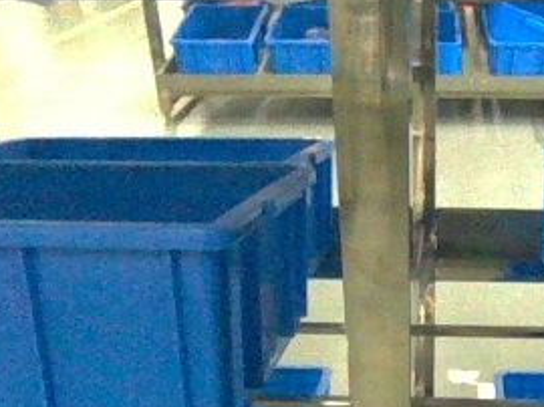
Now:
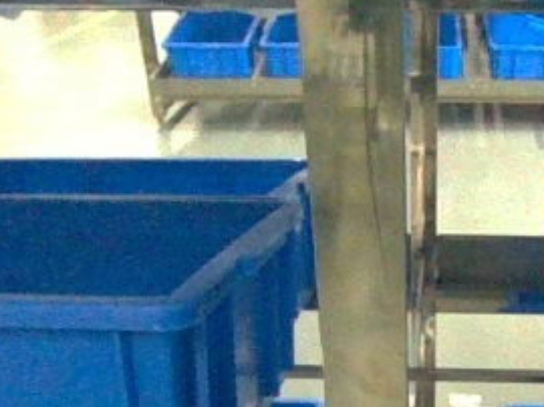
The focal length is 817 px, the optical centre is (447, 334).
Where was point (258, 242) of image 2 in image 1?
[281, 192]
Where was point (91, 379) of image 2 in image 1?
[145, 293]
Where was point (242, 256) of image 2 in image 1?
[270, 199]
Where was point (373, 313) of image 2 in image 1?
[383, 217]
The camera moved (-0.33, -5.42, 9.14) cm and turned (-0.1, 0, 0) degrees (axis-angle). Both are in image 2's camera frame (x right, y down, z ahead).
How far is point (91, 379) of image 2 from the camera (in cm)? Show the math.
In image 1: (145, 293)
Lens distortion: small
With the camera's turn undone = (145, 293) rotated by (0.1, 0, 0) degrees = (145, 292)
Disparity in y = 292 - 379 = -87 px
Pixels from centre = 292 - 334 = -42 px
Depth = (focal length * move down - pixels from centre * move ahead) / disparity = (817 * (-5.42) - (-42) * 9.14) / (-87) = (-4428.14 - (-383.88)) / (-87) = -4044.26 / (-87) = 46.5 cm
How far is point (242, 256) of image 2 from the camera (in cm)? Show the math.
In image 1: (270, 199)
Lens distortion: small
With the camera's turn undone = (270, 199) rotated by (0.1, 0, 0) degrees = (270, 198)
Disparity in y = 198 - 256 = -58 px
Pixels from centre = 198 - 334 = -136 px
Depth = (focal length * move down - pixels from centre * move ahead) / disparity = (817 * (-5.42) - (-136) * 9.14) / (-58) = (-4428.14 - (-1243.04)) / (-58) = -3185.1 / (-58) = 54.9 cm
